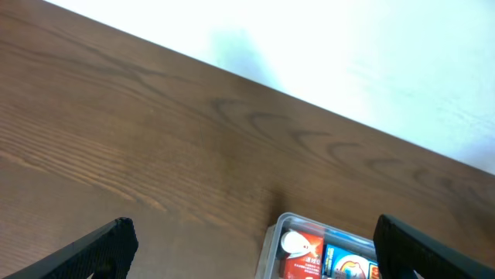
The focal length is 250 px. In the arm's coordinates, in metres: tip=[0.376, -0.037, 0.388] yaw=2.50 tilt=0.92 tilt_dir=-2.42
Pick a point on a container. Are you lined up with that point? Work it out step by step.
Container: pixel (341, 239)
Where the gripper would land if it went straight down: (189, 249)
Offset right in the image ~ 0.259 m
Offset up in the image ~ 0.020 m
Image right, in the arm's axes = (cos(yaw), sin(yaw)) = (cos(2.50), sin(2.50)) = (-0.801, 0.598)
Image up, in the arm's axes = (-sin(yaw), cos(yaw)) = (-0.598, -0.801)
Move = offset right * image right + offset up * image up = 0.259 * (-0.801, 0.598) + 0.020 * (-0.598, -0.801) = (-0.219, 0.139) m
New position = tip + move = (0.376, -0.037) + (-0.219, 0.139) = (0.157, 0.102) m
Length of the move = sqrt((-0.219)**2 + 0.139**2) = 0.259 m
Lined up (within 0.02 m)? 0.259 >= 0.02, so no
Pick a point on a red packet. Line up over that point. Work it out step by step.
Red packet: pixel (302, 243)
Where the gripper would land if it went straight down: (189, 249)
Offset right in the image ~ 0.161 m
Offset up in the image ~ 0.009 m
Image right, in the arm's axes = (cos(yaw), sin(yaw)) = (cos(2.50), sin(2.50)) = (-0.801, 0.598)
Image up, in the arm's axes = (-sin(yaw), cos(yaw)) = (-0.598, -0.801)
Move = offset right * image right + offset up * image up = 0.161 * (-0.801, 0.598) + 0.009 * (-0.598, -0.801) = (-0.134, 0.089) m
New position = tip + move = (0.376, -0.037) + (-0.134, 0.089) = (0.242, 0.052) m
Length of the move = sqrt((-0.134)**2 + 0.089**2) = 0.161 m
Lined up before moving (within 0.02 m)? 0.161 >= 0.02, so no
